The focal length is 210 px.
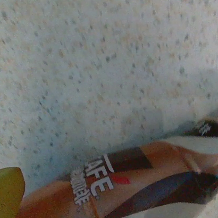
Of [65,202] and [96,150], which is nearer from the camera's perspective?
[65,202]

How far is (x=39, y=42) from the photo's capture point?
155 mm

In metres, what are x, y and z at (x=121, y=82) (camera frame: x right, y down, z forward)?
(0.009, -0.018, 0.143)

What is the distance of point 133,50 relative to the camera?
14.3cm

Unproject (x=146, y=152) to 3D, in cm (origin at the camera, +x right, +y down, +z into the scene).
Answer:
(2.0, 2.3, 10.7)

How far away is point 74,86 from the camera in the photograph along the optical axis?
0.485ft

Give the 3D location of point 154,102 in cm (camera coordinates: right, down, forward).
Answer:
(3.1, -0.5, 13.8)

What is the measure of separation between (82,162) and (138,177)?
2.23 inches

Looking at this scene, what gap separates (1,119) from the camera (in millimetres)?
155

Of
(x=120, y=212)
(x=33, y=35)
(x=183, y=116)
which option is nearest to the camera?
(x=120, y=212)

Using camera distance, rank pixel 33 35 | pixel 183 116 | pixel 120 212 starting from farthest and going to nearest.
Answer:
pixel 33 35 → pixel 183 116 → pixel 120 212

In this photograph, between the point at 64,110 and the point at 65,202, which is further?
the point at 64,110

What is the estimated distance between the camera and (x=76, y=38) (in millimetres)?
150

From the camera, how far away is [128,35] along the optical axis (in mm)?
144

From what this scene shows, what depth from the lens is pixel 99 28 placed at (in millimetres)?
148

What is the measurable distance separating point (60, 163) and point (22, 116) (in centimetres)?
4.4

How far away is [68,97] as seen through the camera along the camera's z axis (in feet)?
0.486

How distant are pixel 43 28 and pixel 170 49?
0.094 meters

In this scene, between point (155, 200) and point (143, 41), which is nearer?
point (155, 200)

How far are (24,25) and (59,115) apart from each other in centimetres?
7.4

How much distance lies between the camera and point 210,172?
97mm

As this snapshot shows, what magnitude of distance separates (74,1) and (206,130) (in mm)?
129

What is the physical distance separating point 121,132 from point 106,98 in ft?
0.084
